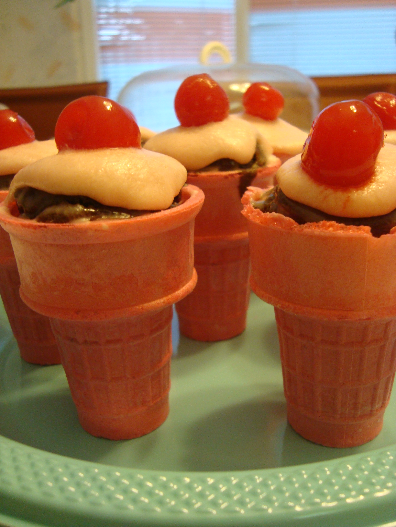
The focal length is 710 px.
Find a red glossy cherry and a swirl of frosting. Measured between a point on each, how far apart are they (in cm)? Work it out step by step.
Red glossy cherry: pixel (343, 144), depth ≈ 20.1 cm
Swirl of frosting: pixel (108, 177), depth ≈ 20.6 cm
Gap across the image ≈ 6.8 cm
Depth gap = 20.6 − 20.1 = 0.5 cm
Distance = √(gap across the image² + depth gap²) = √(6.8² + 0.5²) = 6.8 cm
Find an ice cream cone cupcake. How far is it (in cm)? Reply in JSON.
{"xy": [220, 215], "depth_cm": 27.4}
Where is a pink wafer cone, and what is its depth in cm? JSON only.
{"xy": [220, 257], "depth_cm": 28.8}
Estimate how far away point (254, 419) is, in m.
0.245
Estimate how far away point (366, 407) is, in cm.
22.6
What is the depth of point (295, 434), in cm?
23.7
